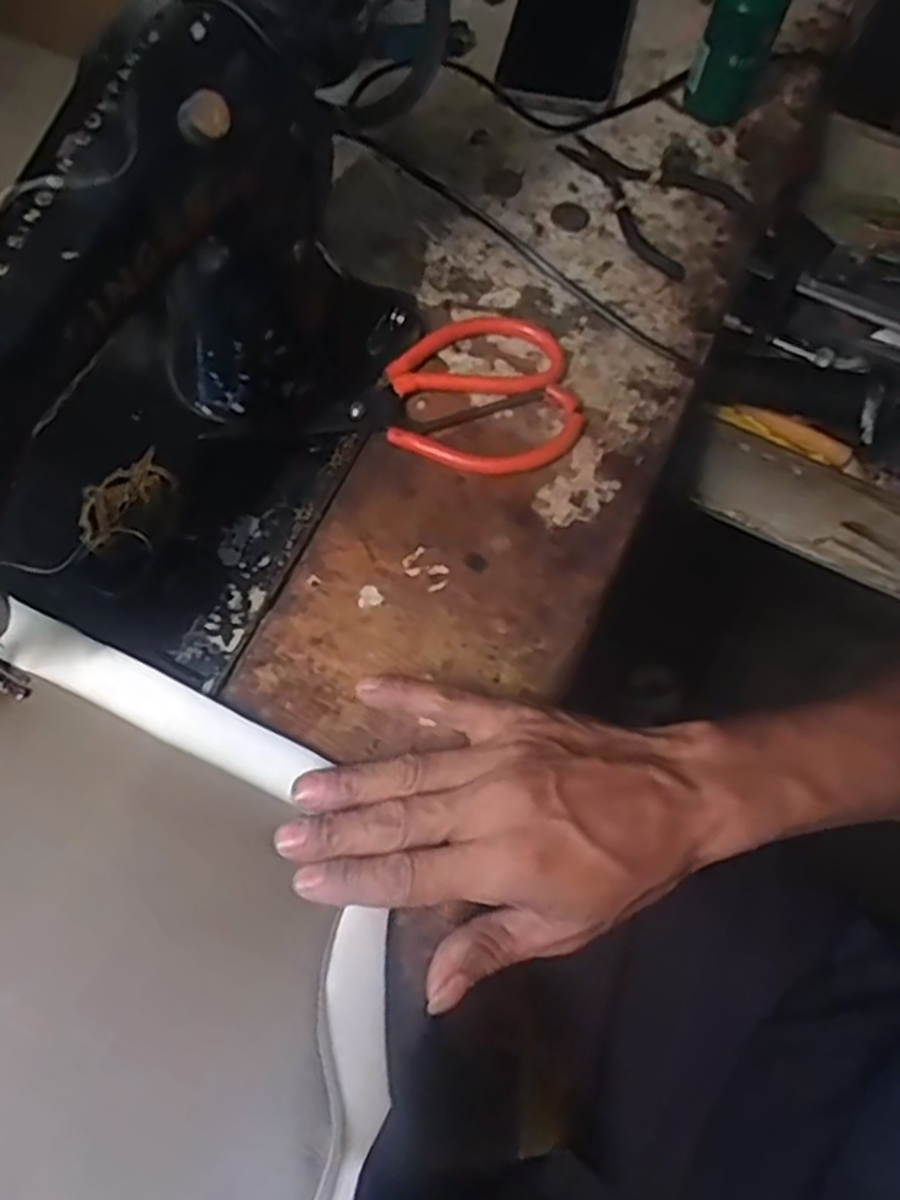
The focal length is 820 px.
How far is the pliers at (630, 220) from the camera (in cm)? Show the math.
Opposite edges: (558, 146), (685, 276)
Actual size across the line of sight ≈ 11.4 cm
Size in pixels = √((685 - 558)² + (276 - 146)²) = 182 px
Depth = focal length × actual size / size in pixels = 820 × 11.4 / 182 = 51.4 cm
